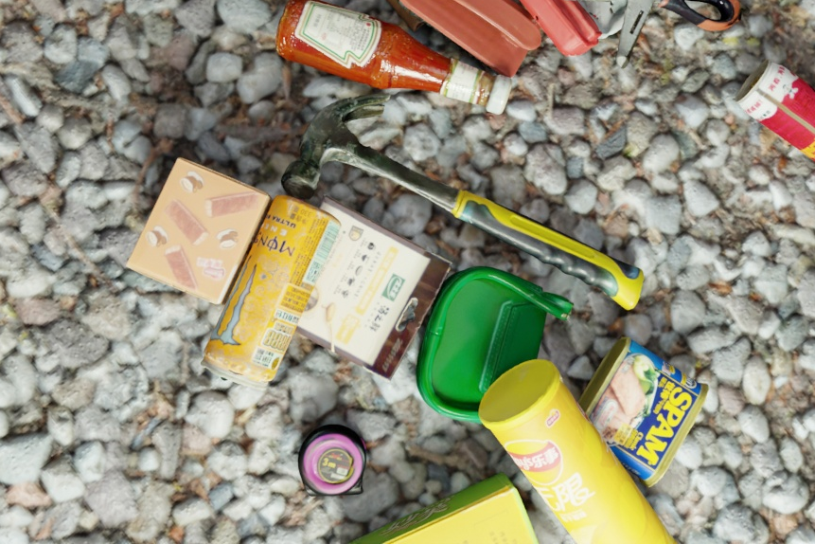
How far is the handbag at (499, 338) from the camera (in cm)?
74.1
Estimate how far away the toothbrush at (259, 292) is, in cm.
74.9
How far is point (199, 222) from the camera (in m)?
0.671
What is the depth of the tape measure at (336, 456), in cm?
72.7
